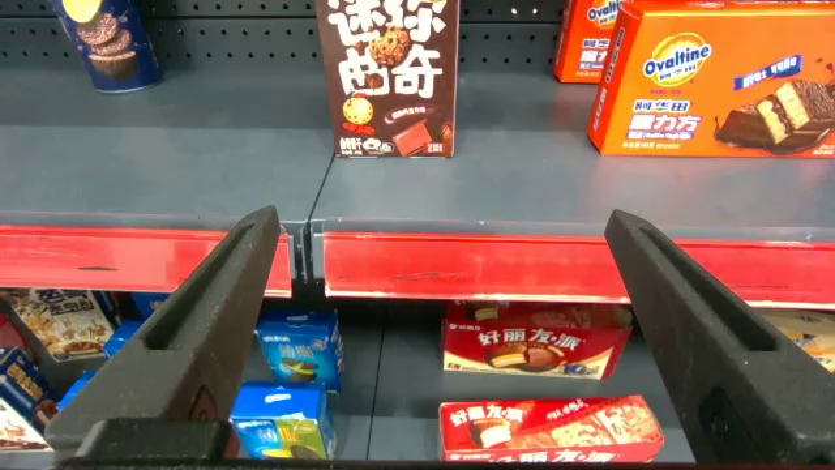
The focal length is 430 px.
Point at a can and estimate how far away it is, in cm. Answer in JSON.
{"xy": [102, 21], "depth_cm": 39.7}
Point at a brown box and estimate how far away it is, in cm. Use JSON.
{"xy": [389, 38], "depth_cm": 28.8}
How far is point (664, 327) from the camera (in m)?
0.10
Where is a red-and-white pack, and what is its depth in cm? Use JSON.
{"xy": [569, 430], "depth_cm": 47.4}
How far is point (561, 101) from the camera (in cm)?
42.7
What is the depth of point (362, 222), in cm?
26.7
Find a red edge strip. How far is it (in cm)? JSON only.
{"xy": [140, 260], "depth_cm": 27.4}
